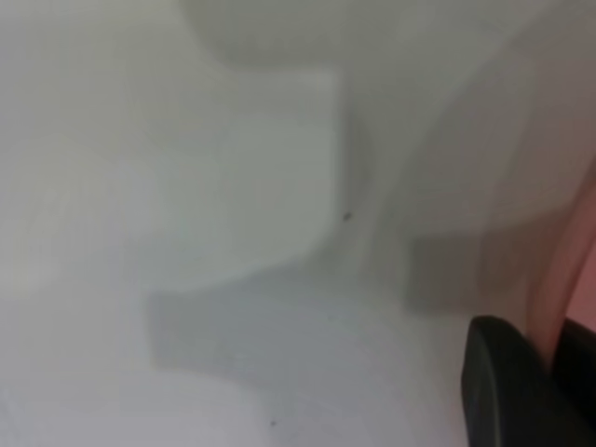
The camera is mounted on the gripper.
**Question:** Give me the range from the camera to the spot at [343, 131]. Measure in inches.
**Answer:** 5 inches

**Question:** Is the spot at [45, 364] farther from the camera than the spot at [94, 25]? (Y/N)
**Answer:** Y

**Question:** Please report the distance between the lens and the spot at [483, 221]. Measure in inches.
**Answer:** 5 inches

